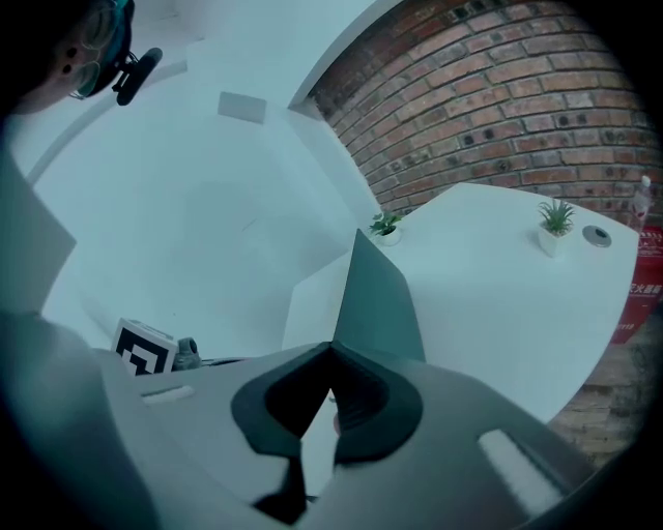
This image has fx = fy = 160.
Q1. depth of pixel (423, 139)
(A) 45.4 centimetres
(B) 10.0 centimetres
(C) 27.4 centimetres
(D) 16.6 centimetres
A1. (A)

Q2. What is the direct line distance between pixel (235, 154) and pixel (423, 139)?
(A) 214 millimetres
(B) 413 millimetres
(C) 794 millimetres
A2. (C)

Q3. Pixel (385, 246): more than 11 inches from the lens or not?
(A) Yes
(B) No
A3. (A)

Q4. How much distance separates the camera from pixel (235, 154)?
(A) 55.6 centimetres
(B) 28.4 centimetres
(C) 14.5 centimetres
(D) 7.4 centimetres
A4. (A)

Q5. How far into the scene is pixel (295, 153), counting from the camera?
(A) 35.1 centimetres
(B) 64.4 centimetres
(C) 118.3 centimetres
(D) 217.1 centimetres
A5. (B)

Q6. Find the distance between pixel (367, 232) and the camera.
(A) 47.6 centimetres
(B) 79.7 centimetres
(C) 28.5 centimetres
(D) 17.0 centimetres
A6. (B)

